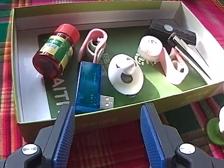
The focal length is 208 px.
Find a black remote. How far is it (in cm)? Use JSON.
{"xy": [170, 31], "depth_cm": 25.7}
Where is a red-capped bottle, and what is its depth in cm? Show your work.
Position in the image: (56, 50)
Edges: (45, 41), (69, 60)
Span in the image = sqrt((69 - 45)**2 + (60 - 41)**2) = 31 px
Real span ~ 2.9 cm
Depth = focal length * real span / span in the image = 208 * 2.9 / 31 = 19.5 cm
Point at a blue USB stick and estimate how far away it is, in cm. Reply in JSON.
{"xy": [88, 84], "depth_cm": 18.8}
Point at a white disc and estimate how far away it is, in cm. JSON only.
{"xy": [125, 74], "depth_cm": 19.6}
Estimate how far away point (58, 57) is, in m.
0.18
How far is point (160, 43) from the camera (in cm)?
24.1
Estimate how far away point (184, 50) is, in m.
0.23
